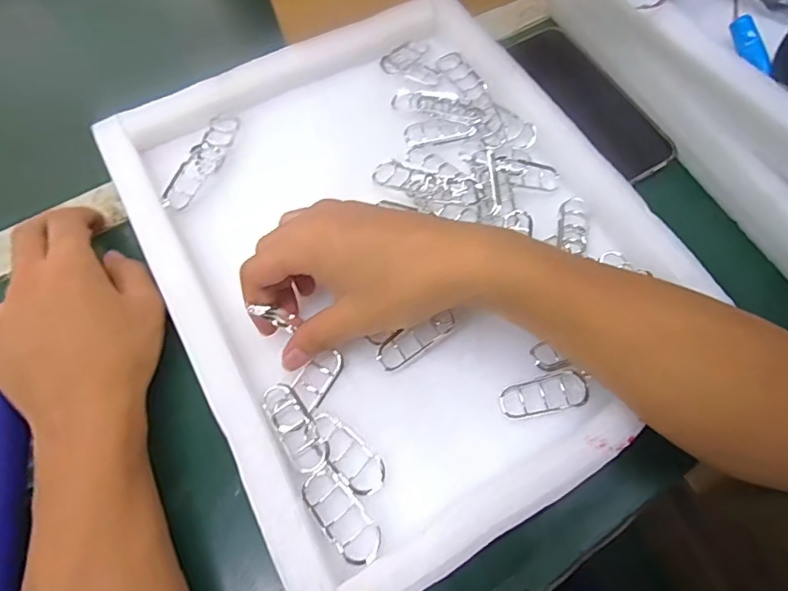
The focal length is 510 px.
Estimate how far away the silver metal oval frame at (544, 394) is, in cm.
29.3
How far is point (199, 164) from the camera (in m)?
0.353
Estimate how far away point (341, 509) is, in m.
0.260
